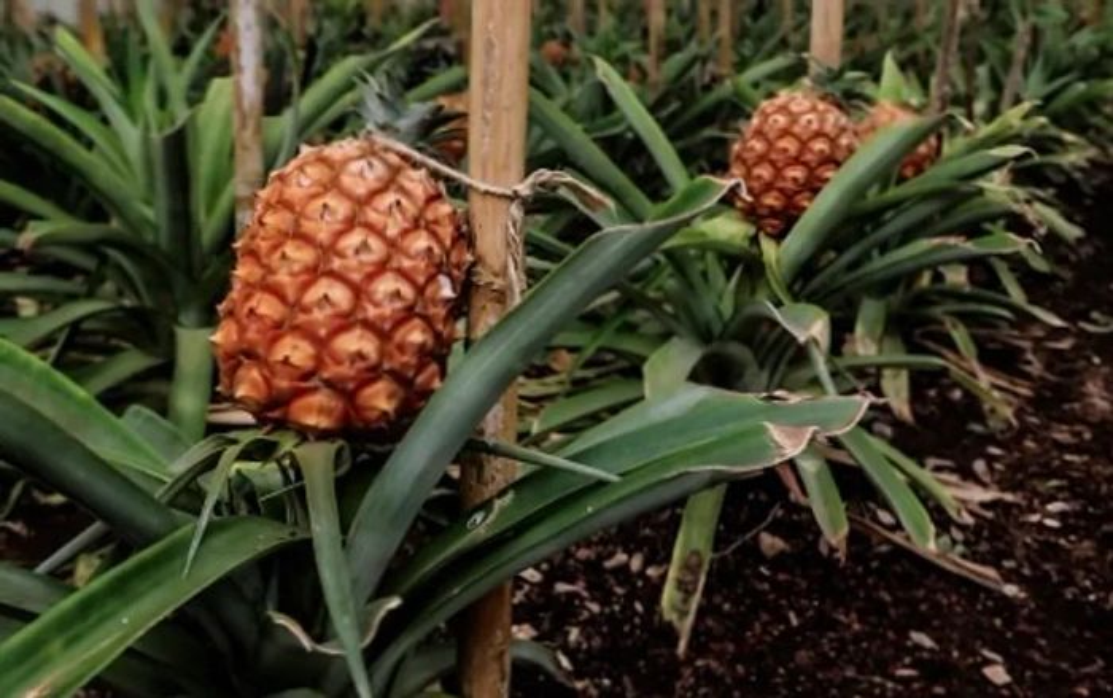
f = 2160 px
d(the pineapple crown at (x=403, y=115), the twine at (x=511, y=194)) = 0.3 ft
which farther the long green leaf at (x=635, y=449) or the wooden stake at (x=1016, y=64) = the wooden stake
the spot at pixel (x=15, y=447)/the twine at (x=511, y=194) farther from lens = the twine at (x=511, y=194)
